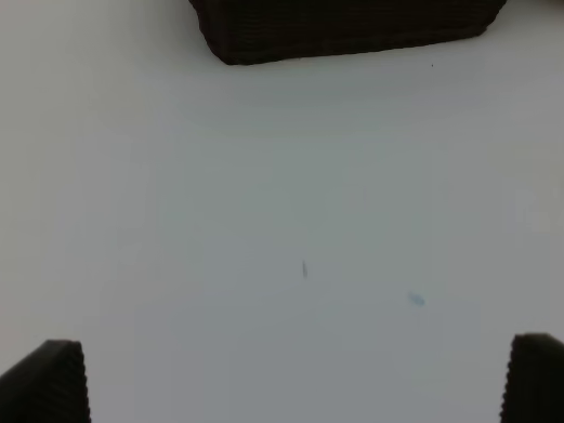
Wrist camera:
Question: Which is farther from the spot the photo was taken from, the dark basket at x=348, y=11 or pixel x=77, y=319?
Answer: The dark basket at x=348, y=11 is farther.

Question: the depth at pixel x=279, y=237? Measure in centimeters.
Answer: I'd say 44 centimeters.

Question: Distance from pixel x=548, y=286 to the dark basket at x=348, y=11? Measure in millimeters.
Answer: 246 millimeters

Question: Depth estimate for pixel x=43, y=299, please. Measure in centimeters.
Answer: Around 41 centimeters.

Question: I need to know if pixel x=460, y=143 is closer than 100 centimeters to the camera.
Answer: Yes.

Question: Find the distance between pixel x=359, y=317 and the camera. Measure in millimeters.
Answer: It's about 412 millimeters away.

